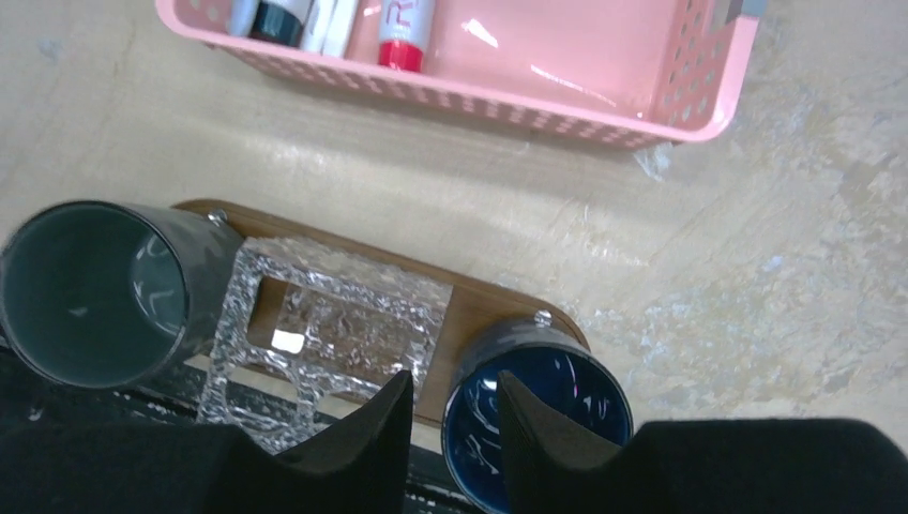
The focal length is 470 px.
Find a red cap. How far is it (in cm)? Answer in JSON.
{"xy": [398, 54], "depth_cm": 28.0}
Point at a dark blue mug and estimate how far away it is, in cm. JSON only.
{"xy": [521, 347], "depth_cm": 21.3}
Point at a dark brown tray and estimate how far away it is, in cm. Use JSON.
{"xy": [483, 304], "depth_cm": 29.8}
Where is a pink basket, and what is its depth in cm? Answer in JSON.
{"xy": [641, 90], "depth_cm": 30.7}
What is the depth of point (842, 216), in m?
0.316
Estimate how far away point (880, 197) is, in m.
0.314
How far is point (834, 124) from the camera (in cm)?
31.1
